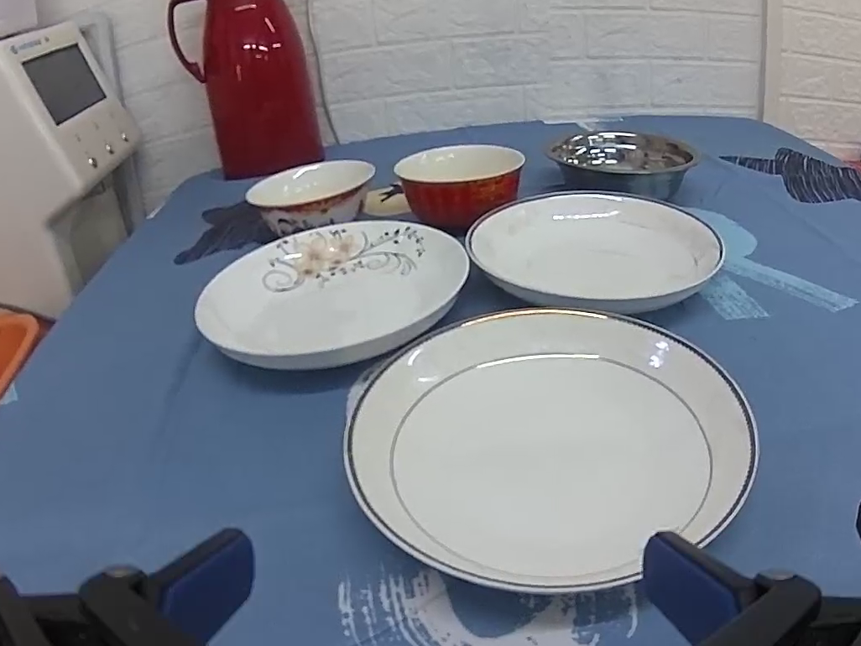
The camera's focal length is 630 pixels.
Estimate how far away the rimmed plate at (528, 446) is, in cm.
26.2
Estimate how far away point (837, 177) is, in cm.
59.3
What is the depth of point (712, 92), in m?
0.830
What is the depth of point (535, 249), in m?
0.446
